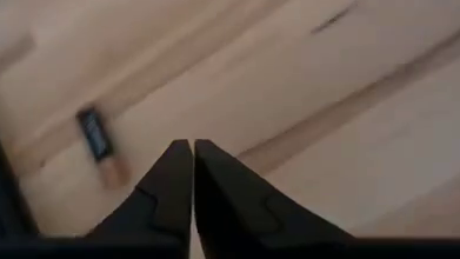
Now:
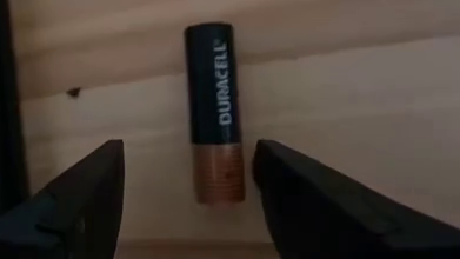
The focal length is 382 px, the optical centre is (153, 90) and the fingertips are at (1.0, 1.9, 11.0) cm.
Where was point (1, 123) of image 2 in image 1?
[12, 193]
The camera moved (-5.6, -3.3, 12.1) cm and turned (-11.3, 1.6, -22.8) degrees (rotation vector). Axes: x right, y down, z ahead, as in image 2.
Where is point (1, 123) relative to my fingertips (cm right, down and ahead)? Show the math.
In image 1: (12, 193)
Lens distortion: small
With the camera's turn undone = (12, 193) rotated by (11.3, -1.6, 22.8) degrees = (-11, 54)
Shift in y = 54 - 123 = -69 px
Pixels from centre = 54 - 90 = -36 px
Depth = (focal length * move down - pixels from centre * move ahead) / shift = (382 * (-3.3) - (-36) * 12.1) / (-69) = (-1260.6 - (-435.6)) / (-69) = -825 / (-69) = 12.0 cm
Right of the camera = (x - centre x) * depth / focal length = (1 - 153) * 12.0 / 382 = -4.8 cm
Down from the camera = (y - centre y) * depth / focal length = (123 - 90) * 12.0 / 382 = 1.0 cm
From the fingertips = (right, down, depth) - fingertips = (-4.8, 1.0, 12.0) - (1.0, 1.9, 11.0) = (-5.8, -0.9, 1.0) cm
If I closed now, would that point be between the fingertips? no
